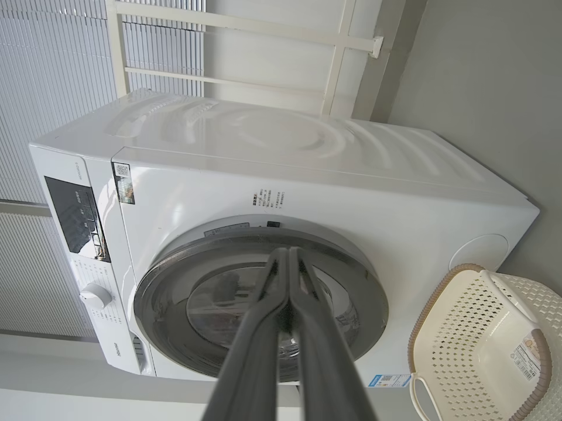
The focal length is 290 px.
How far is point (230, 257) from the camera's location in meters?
0.458

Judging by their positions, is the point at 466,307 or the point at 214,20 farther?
the point at 214,20

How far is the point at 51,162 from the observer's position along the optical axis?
0.417m

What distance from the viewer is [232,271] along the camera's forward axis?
1.652ft

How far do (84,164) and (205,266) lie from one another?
0.759 feet

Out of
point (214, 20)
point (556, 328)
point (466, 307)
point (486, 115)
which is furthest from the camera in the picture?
point (214, 20)

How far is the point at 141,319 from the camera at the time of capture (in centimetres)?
51.3

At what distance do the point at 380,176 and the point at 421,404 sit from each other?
0.441 meters

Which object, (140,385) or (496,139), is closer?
(496,139)

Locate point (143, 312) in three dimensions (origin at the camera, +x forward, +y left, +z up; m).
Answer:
(0.503, 0.251, -0.185)

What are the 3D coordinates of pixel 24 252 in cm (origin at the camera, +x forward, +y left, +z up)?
(171.5, 159.5, -25.8)

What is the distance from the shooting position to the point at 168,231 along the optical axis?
0.474 metres

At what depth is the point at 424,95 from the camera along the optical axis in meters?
0.936

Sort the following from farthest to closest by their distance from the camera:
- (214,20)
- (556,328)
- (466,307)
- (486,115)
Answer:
(214,20), (486,115), (466,307), (556,328)

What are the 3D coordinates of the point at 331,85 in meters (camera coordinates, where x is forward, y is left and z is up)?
(1.263, -0.213, 0.530)

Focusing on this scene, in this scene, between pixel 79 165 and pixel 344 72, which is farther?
pixel 344 72

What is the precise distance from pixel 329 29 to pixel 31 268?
2194 mm

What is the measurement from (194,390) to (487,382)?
1821 millimetres

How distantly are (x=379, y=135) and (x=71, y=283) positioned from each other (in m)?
2.073

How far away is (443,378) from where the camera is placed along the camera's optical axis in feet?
1.828

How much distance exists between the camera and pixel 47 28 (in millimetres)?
1169

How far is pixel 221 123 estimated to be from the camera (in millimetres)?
615

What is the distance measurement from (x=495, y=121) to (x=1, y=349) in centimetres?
316.2
